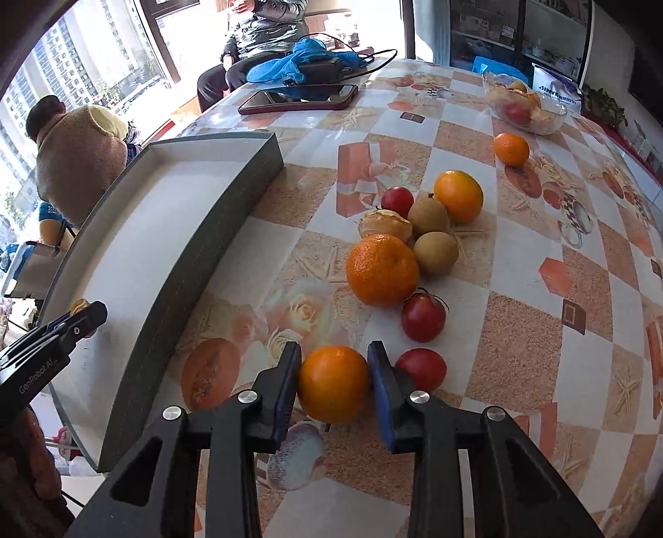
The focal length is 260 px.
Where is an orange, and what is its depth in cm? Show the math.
Position in the image: (381, 266)
Edge pixels: (355, 245), (407, 297)
Size in pixels = √((407 - 355)² + (297 - 245)²) = 74 px
Actual size ≈ 3.6 cm
Depth = focal length × actual size / size in pixels = 260 × 3.6 / 74 = 12.6 cm
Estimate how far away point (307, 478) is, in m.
0.102
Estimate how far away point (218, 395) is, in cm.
12.7
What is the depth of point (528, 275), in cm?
13.5
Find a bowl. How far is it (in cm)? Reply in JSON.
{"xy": [521, 109], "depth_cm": 18.7}
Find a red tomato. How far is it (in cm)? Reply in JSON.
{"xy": [424, 365], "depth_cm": 10.5}
